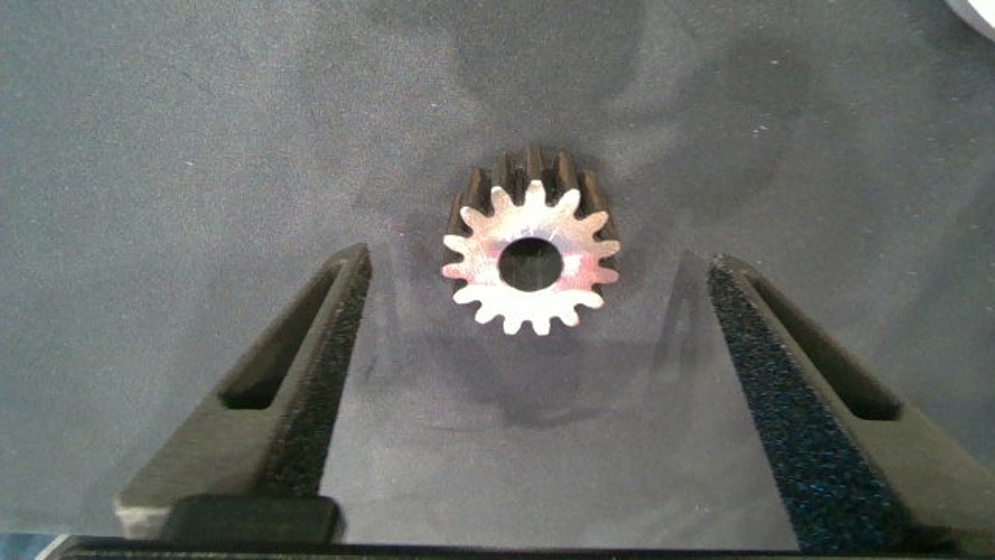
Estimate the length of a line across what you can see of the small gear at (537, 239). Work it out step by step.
Real size ≈ 4.1 cm
Edge pixels: (444, 273), (608, 215)
Apparent size = sqrt((608 - 444)^2 + (273 - 215)^2) = 174 px
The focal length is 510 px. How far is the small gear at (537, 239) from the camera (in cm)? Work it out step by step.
Distance = focal length * real size / apparent size = 510 * 4.1 / 174 = 12.0 cm
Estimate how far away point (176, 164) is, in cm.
13.1
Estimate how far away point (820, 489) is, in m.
0.081
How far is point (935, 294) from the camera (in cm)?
14.9
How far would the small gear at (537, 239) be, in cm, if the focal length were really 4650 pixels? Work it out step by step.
Distance = focal length * real size / apparent size = 4650 * 4.1 / 174 = 109.6 cm
